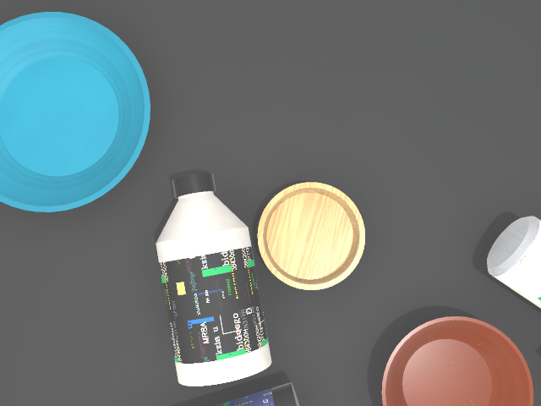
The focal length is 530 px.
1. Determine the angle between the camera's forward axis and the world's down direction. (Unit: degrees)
4
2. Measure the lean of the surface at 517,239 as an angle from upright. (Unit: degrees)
0
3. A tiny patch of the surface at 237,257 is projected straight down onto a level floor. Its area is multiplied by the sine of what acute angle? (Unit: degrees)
44
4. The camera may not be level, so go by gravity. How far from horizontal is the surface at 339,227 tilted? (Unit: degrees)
0
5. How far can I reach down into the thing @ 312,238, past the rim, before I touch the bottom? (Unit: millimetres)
16
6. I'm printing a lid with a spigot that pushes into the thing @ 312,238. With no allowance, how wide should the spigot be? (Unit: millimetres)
73
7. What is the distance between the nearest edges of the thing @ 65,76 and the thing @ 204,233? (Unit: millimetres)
36
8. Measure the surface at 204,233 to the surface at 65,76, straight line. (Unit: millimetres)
187
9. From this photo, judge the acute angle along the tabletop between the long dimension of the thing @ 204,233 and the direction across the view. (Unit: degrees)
80
